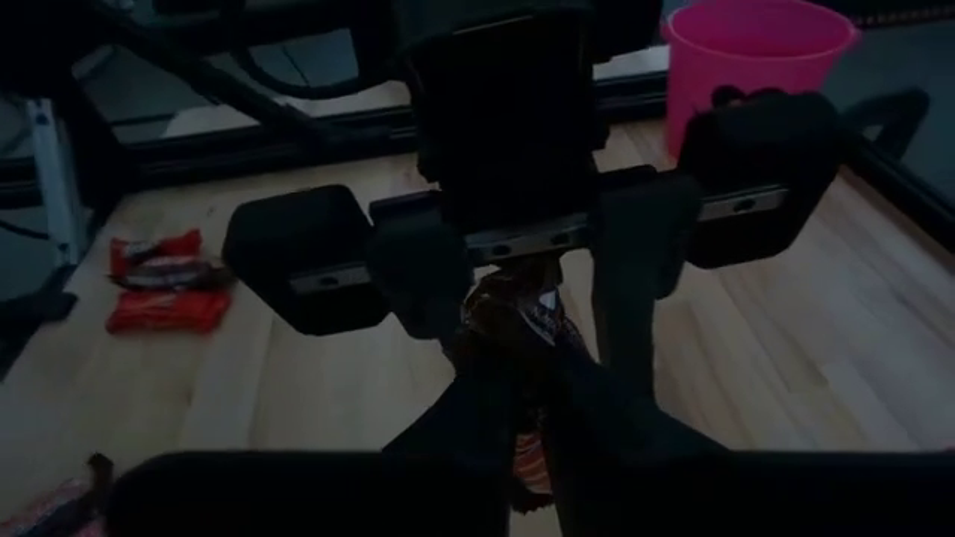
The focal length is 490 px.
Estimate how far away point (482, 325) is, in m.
0.101
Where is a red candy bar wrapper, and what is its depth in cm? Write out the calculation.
Pixel: (151, 311)
Opposite edges: (114, 312), (224, 312)
Apparent size = 224 − 114 = 110 px
Physical size ≈ 8.7 cm
Depth = focal length × physical size ÷ apparent size = 490 × 8.7 ÷ 110 = 38.8 cm
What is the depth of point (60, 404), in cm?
33.4
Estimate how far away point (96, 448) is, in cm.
30.9
